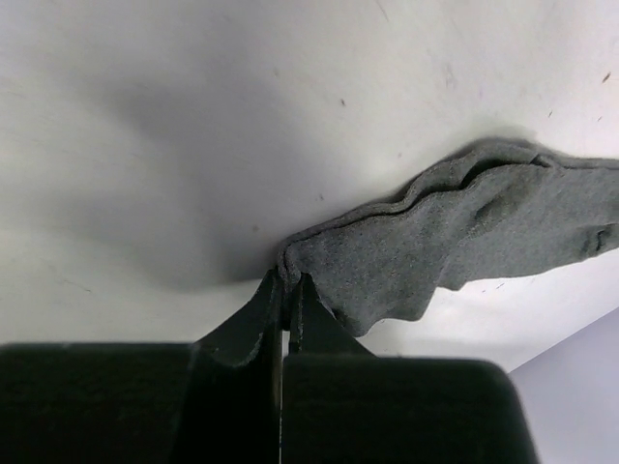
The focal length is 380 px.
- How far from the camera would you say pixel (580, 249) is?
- Approx. 9.7 inches.
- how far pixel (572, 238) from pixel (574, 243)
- Approx. 0.3 inches.
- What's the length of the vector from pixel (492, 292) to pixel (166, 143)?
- Approx. 10.3 inches.
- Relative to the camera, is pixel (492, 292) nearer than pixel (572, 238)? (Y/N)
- N.
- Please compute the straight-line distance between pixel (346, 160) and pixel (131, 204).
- Approx. 2.6 inches.
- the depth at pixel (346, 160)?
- Approx. 4.8 inches.
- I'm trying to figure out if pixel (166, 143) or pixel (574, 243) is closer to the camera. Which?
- Pixel (166, 143).
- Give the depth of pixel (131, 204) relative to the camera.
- Approx. 4.0 inches.
